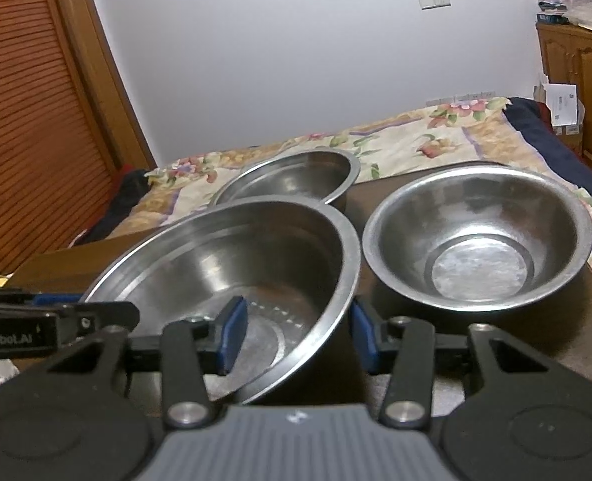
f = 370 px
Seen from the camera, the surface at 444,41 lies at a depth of 1.672 meters.
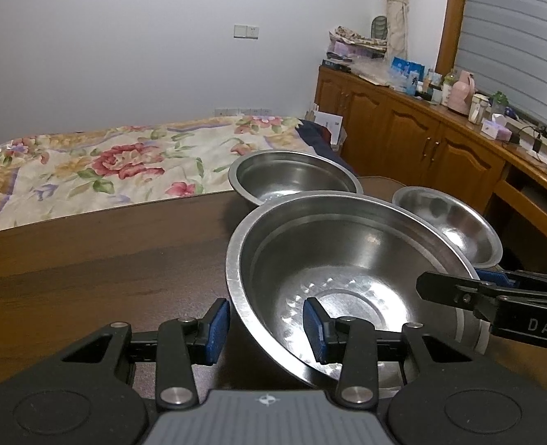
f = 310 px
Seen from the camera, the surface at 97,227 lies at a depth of 0.263 meters.
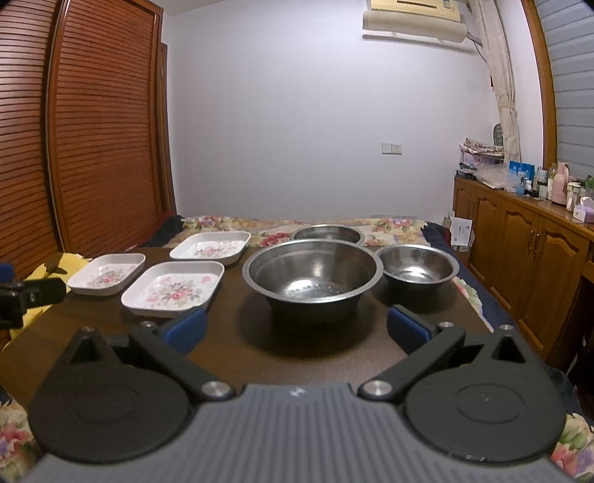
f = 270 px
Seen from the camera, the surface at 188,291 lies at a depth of 0.358 meters.
